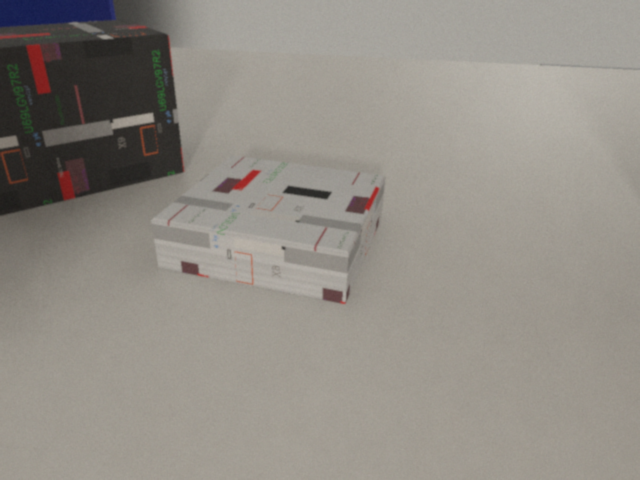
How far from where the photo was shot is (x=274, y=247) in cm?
20.3

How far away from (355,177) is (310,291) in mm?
72

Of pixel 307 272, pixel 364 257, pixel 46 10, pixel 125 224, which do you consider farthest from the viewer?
pixel 46 10

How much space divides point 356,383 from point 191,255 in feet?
0.294

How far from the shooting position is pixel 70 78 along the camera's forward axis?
0.258m

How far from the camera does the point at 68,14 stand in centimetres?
206.6

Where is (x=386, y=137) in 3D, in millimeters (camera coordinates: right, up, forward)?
(49, 75, 384)

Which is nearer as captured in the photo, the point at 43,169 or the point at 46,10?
the point at 43,169

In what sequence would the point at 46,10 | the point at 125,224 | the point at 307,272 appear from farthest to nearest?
the point at 46,10
the point at 125,224
the point at 307,272

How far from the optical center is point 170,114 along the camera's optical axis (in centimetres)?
29.7

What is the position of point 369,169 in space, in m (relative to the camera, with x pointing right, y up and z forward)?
(0.031, 0.044, 0.330)

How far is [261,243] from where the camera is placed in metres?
0.204

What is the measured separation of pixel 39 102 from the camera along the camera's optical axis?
254mm

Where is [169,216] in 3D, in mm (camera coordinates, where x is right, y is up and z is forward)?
(-62, 10, 216)

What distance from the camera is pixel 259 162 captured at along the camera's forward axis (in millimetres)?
270

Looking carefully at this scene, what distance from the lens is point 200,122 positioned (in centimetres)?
40.4

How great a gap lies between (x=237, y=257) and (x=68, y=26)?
184 mm

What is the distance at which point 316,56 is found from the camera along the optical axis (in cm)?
63.8

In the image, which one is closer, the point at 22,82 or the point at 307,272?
the point at 307,272

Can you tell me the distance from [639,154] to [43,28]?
0.385 m

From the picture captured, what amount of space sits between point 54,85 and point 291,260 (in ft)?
0.502

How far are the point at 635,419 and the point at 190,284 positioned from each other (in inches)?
6.48

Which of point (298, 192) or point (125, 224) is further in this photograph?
point (125, 224)
